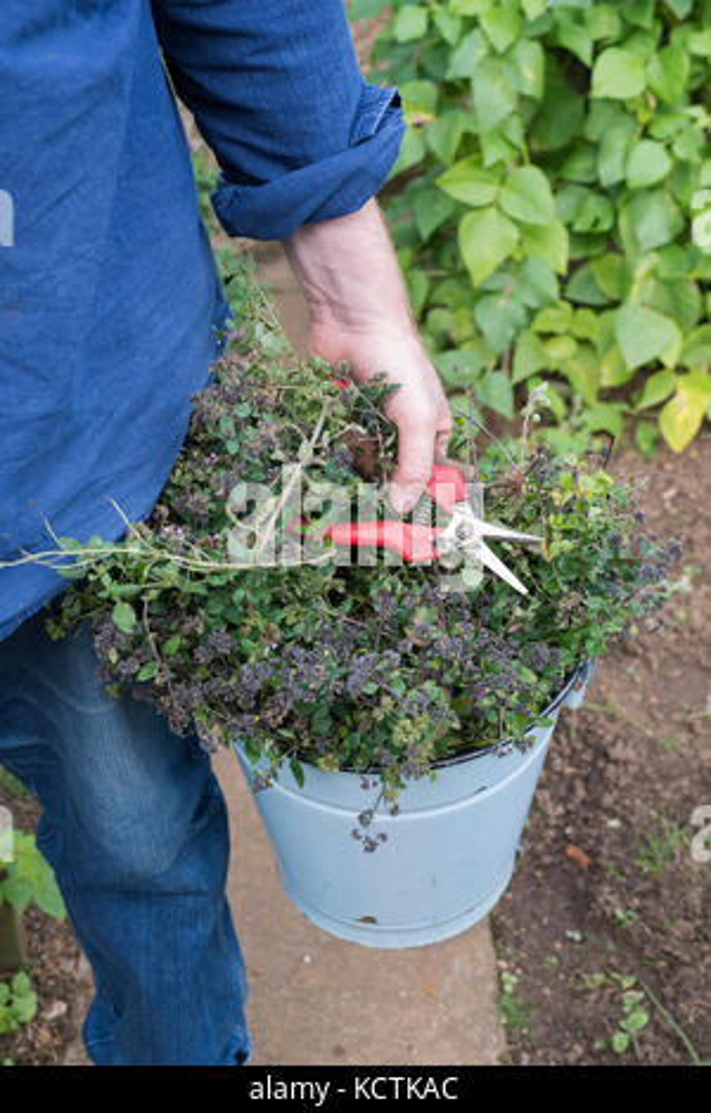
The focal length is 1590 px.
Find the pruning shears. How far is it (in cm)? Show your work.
Position in the image: (432, 536)
Edge pixels: (332, 524), (541, 538)
Size in pixels = √((541 − 332)² + (538 − 524)²) = 209 px
True size ≈ 15.4 cm
Depth = focal length × true size ÷ size in pixels = 1590 × 15.4 ÷ 209 = 117.2 cm
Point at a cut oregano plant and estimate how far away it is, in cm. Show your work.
Position in the image: (335, 612)
Edge pixels: (31, 555), (657, 607)
Size in pixels = √((657 − 31)² + (607 − 555)²) = 628 px
True size ≈ 46.2 cm
Depth = focal length × true size ÷ size in pixels = 1590 × 46.2 ÷ 628 = 117.0 cm
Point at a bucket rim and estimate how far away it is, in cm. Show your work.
Position in the image: (494, 744)
Edge pixels: (238, 740), (588, 673)
Size in pixels = √((588 − 238)² + (740 − 673)²) = 356 px
True size ≈ 28.7 cm
Depth = focal length × true size ÷ size in pixels = 1590 × 28.7 ÷ 356 = 128.2 cm
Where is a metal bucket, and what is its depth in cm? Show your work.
Position in the image: (415, 851)
Edge pixels: (287, 884), (586, 685)
Size in pixels = √((586 − 287)² + (884 − 685)²) = 359 px
True size ≈ 30.3 cm
Depth = focal length × true size ÷ size in pixels = 1590 × 30.3 ÷ 359 = 134.2 cm
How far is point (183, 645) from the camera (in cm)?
116.5
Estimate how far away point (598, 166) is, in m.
1.938
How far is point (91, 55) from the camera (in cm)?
102.8
